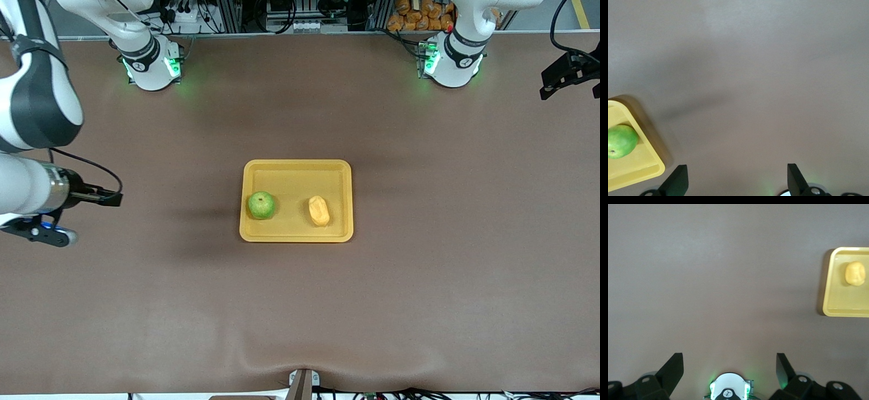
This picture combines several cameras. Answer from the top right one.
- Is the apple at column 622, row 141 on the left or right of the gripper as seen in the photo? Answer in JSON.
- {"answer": "left"}
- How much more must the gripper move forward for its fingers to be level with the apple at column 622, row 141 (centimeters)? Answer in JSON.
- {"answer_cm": 24.9}
